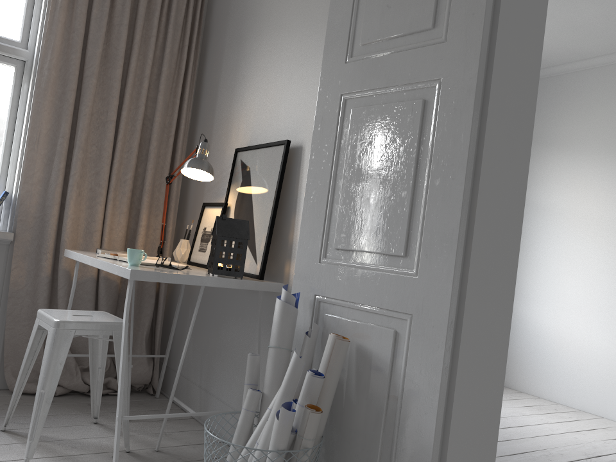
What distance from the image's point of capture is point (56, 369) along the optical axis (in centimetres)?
220

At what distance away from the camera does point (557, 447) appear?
3264 millimetres

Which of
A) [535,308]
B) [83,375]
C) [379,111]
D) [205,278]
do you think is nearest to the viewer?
[379,111]

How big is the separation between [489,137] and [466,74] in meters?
0.19

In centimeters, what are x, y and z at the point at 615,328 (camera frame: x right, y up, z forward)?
(229, -72, 423)

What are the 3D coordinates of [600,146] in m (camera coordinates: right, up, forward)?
(2.32, 0.67, 4.51)

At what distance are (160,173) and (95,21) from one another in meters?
0.88

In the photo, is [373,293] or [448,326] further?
[373,293]

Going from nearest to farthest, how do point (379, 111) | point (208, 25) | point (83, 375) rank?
point (379, 111)
point (83, 375)
point (208, 25)

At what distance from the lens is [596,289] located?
4384mm

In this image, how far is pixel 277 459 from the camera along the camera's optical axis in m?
1.61

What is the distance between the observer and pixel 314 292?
2000 millimetres

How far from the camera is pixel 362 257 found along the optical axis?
1.87m

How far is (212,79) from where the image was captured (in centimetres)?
335

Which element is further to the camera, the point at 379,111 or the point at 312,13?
the point at 312,13

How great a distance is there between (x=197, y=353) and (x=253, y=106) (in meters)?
1.33

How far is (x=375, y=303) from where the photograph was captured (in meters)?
1.80

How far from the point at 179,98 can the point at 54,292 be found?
130cm

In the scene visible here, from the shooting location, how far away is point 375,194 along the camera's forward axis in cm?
185

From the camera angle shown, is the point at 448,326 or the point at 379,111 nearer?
the point at 448,326

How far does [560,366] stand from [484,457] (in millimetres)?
3226

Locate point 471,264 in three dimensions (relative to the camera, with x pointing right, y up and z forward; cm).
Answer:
(47, -10, 164)

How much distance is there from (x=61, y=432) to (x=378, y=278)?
1644 millimetres
